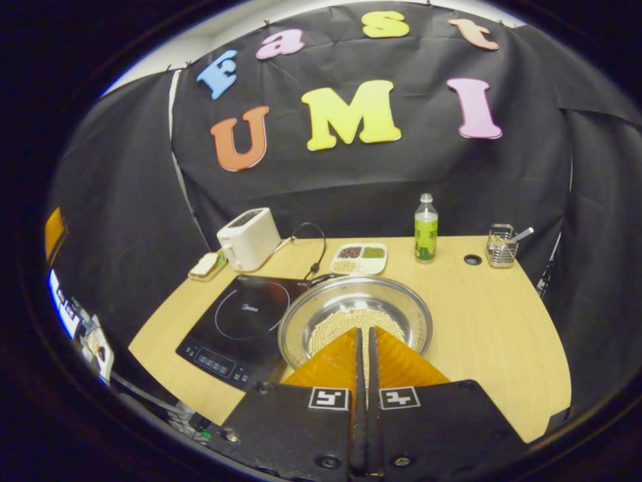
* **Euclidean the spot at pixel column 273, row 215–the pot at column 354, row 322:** 26.5 inches
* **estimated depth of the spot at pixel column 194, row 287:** 26.7 inches
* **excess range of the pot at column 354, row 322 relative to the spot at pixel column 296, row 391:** 14.4 inches
